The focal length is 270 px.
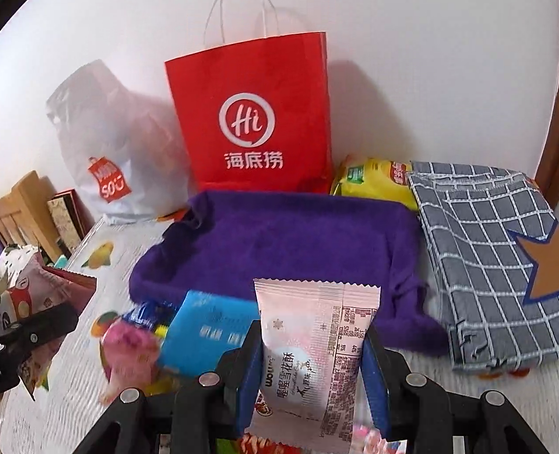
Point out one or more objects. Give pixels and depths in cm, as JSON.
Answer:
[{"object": "yellow packet", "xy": [373, 176], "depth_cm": 41.0}, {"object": "flat pale pink snack packet", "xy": [312, 356], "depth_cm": 9.3}, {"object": "folded checked cloth", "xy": [496, 259], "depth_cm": 27.0}]

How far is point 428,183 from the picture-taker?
13.92 inches

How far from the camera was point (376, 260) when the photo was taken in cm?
32.3

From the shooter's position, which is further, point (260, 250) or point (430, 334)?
point (260, 250)

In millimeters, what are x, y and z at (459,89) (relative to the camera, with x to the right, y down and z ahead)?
(303, -256, 354)

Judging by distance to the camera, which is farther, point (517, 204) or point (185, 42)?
point (185, 42)

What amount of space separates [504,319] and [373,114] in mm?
384

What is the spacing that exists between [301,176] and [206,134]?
6.35 inches

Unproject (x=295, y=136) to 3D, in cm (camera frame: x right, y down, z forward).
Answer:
(1.9, -12.7, 36.2)

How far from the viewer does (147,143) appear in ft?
1.332

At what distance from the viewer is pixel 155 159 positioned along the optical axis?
0.422 m

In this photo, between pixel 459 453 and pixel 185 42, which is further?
pixel 185 42

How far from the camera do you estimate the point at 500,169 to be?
35.3 centimetres

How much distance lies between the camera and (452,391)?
7.33 inches

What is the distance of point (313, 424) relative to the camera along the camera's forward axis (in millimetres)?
84

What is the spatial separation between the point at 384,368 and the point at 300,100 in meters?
0.329

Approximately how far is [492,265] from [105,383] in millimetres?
509

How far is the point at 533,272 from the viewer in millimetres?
241
